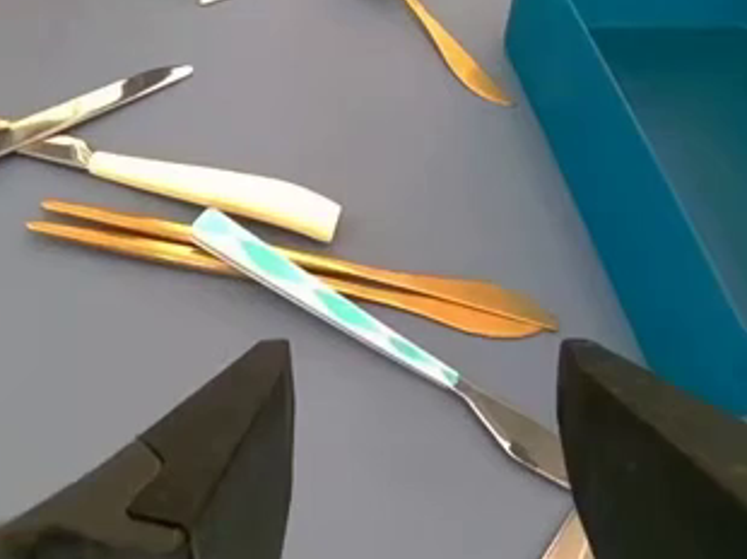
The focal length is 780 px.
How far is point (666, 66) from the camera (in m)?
0.434
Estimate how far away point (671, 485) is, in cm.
7.3
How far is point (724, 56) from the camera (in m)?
0.446
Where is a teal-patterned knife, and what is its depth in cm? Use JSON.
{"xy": [531, 444], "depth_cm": 29.2}
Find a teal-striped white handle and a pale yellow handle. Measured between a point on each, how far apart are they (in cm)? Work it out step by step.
Teal-striped white handle: pixel (220, 234), depth: about 30.6 cm
Pale yellow handle: pixel (275, 201), depth: about 32.7 cm
Difference across the image: about 2.5 cm
Depth difference = 32.7 - 30.6 = 2.1 cm
Total distance = sqrt(difference across the image^2 + depth difference^2) = sqrt(2.5^2 + 2.1^2) = 3.3 cm
